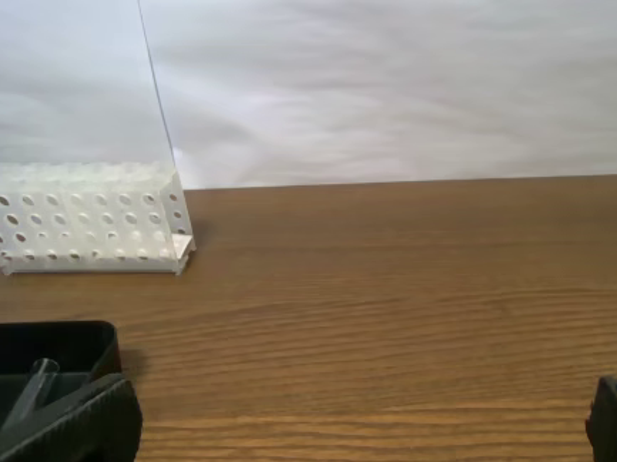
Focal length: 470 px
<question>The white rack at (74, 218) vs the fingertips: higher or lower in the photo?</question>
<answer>higher</answer>
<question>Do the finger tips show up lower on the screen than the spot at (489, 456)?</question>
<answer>no</answer>
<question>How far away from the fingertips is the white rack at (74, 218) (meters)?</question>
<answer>0.429 m</answer>
